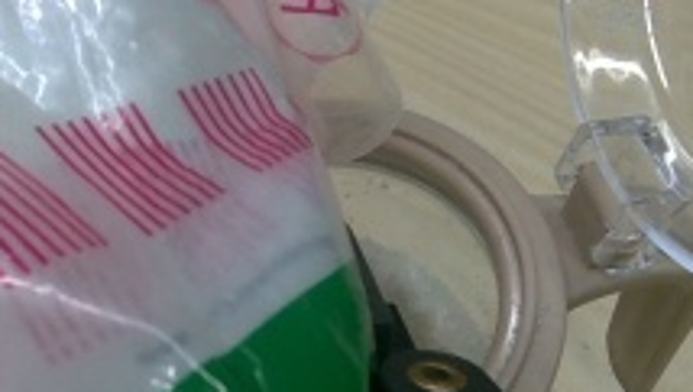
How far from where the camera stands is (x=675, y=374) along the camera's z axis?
0.660 ft

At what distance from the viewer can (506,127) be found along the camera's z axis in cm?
25.5

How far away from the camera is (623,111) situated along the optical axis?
0.10m

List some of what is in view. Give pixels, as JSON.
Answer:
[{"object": "beige rim ring", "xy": [506, 254]}]

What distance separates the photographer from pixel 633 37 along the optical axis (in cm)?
11.4

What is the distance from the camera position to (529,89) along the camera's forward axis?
265 mm

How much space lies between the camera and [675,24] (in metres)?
0.28

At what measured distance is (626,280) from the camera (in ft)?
0.34

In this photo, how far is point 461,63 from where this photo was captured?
0.900 ft
